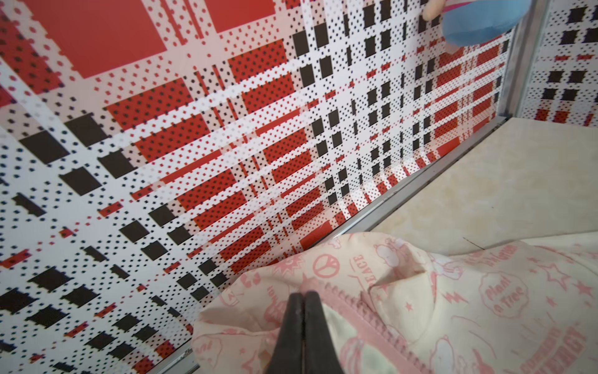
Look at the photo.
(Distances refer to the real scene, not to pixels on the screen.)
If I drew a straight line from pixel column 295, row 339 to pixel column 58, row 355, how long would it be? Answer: around 35.5 centimetres
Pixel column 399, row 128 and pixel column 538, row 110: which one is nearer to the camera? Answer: pixel column 399, row 128
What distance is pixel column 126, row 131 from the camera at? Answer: around 19.7 centimetres
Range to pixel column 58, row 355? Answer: around 24.1 centimetres
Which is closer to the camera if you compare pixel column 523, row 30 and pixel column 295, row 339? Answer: pixel column 295, row 339
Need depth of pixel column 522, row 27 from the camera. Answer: around 43.5 centimetres
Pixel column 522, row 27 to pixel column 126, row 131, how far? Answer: around 71.6 centimetres
